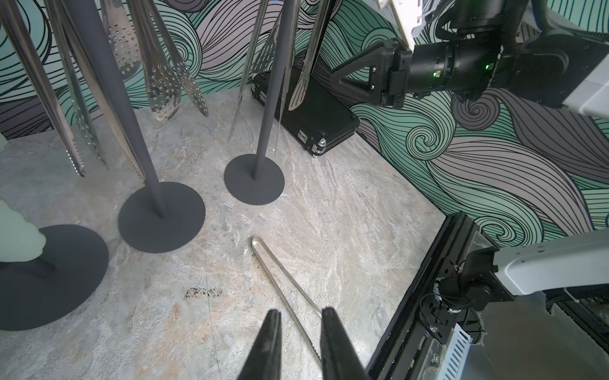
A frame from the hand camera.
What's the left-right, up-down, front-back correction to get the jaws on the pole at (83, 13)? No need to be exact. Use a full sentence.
Expressed in the hand's own frame, the displacement to the pole at (83, 13) is 16 cm to the left, 13 cm up and 13 cm forward.
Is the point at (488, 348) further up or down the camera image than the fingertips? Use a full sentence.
The point at (488, 348) is further down in the camera image.
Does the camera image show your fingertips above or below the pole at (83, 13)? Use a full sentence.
The fingertips appear below the pole at (83, 13) in the camera image.
